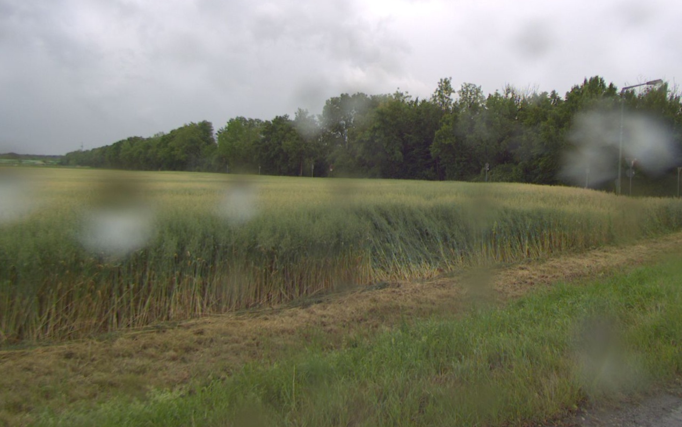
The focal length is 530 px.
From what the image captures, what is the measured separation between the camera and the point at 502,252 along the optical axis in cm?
1002

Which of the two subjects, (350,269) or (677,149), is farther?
(677,149)

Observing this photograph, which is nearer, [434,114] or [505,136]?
[505,136]

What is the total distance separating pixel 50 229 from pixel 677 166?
54.6 metres

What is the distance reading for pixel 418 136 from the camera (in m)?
74.0

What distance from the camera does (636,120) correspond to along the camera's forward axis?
52385 mm

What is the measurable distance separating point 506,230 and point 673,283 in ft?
13.3

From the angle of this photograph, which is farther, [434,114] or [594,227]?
[434,114]

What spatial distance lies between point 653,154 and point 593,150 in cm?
585

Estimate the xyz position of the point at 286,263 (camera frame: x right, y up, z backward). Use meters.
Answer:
(-0.72, -0.65, -7.27)

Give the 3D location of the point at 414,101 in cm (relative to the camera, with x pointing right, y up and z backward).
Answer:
(1099, 1598, -7782)

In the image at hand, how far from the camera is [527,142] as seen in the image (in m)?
61.2

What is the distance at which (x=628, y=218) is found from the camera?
13.5 m

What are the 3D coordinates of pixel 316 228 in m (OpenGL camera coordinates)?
(-0.32, -0.19, -7.22)

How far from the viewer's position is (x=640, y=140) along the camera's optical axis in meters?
51.8

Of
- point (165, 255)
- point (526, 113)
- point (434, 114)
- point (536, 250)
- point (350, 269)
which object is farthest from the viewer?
point (434, 114)

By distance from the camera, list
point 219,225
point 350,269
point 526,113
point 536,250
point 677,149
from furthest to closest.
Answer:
point 526,113
point 677,149
point 536,250
point 350,269
point 219,225

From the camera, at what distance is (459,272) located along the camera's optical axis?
8.85 meters

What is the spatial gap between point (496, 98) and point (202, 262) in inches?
2461

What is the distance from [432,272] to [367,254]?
1.22 metres

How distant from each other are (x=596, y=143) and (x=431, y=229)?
48.5m

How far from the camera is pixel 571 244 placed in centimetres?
1134

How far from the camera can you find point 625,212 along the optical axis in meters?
13.3
